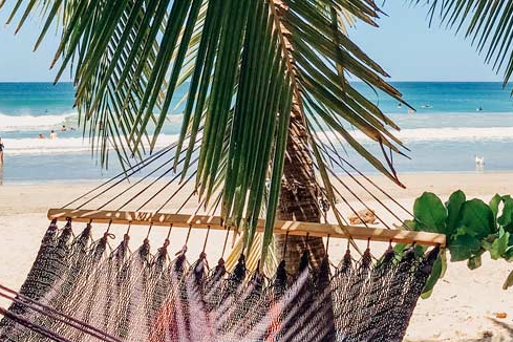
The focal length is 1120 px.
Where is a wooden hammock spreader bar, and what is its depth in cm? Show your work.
Location: (278, 225)
Edge pixels: (49, 211), (443, 237)
Span in the image = √((443 − 49)² + (237 − 211)²) = 395 px
Actual span ≈ 133.2 cm
Distance from the camera = focal length × actual span / span in the image = 1120 × 133.2 / 395 = 377.7 cm
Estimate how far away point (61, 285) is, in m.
4.00
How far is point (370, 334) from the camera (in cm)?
360.5
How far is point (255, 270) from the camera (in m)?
3.80
